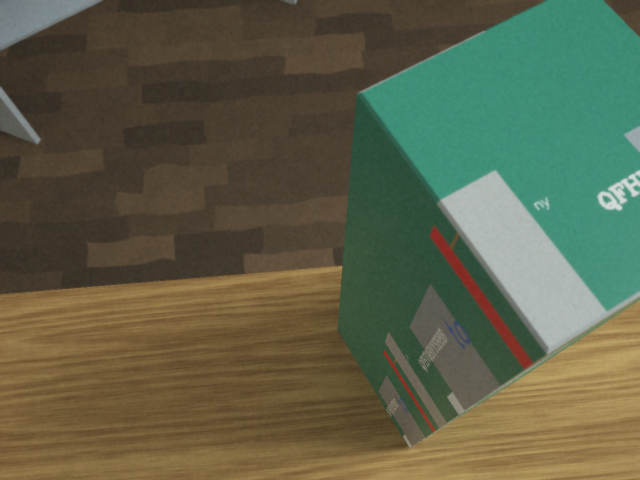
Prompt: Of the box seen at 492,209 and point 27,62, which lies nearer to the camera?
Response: the box seen at 492,209

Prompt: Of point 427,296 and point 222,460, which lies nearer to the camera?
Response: point 427,296

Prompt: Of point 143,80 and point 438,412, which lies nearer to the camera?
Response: point 438,412

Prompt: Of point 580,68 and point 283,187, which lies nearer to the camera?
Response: point 580,68

